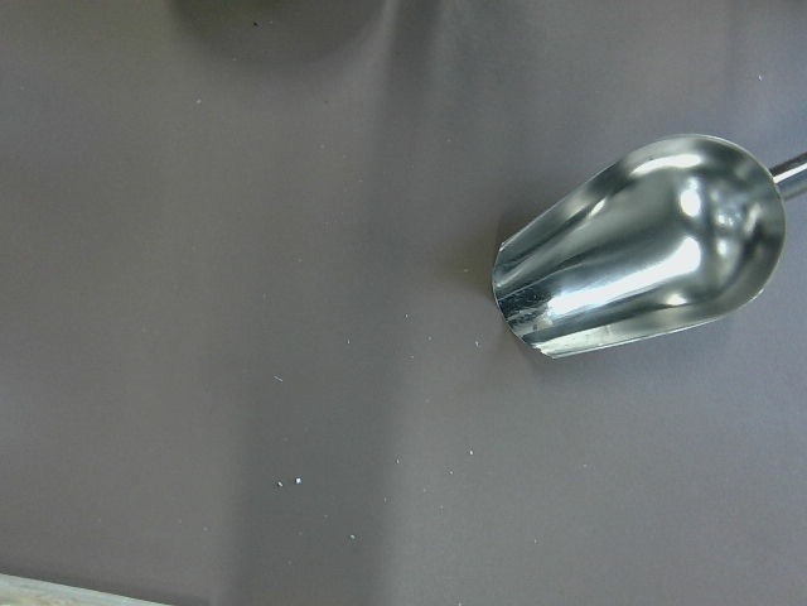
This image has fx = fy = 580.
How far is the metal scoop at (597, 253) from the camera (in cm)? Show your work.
Actual span ~ 15.4 cm
Opposite edges: (492, 280), (784, 207)
Span in pixels = sqrt((784 - 492)**2 + (280 - 207)**2) = 301 px
Depth = focal length * actual span / span in pixels = 580 * 15.4 / 301 = 29.7 cm
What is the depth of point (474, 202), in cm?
34.4
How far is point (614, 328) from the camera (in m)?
0.32
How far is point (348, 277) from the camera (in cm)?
34.6
